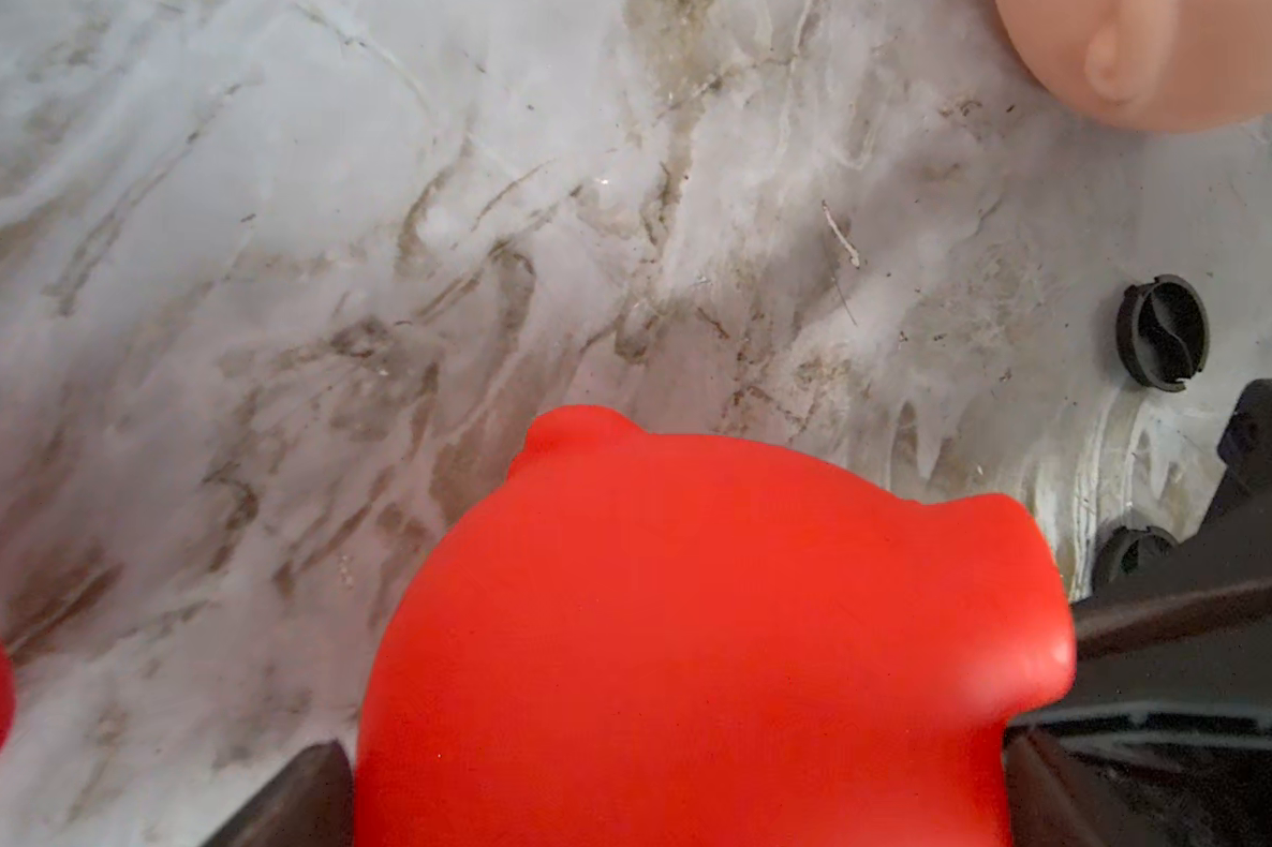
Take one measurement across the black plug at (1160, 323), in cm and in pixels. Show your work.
Physical size ≈ 3.5 cm
Endpoints: (1160, 276), (1160, 391)
Size in the image = 391 − 276 = 115 px
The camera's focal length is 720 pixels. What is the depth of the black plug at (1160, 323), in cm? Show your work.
Distance from the camera = focal length × physical size ÷ size in the image = 720 × 3.5 ÷ 115 = 21.9 cm
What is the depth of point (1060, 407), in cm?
22.5
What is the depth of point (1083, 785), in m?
0.081
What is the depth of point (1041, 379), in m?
0.223
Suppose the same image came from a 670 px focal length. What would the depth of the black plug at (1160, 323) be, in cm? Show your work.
Distance from the camera = focal length × physical size ÷ size in the image = 670 × 3.5 ÷ 115 = 20.4 cm
